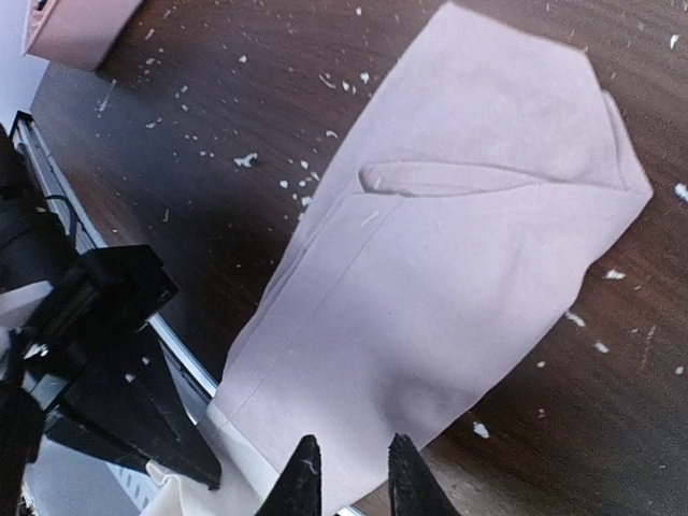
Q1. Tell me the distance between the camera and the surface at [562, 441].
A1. Roughly 11 cm.

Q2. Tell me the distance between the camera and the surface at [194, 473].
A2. Roughly 13 cm.

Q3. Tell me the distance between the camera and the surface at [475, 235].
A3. Roughly 12 cm.

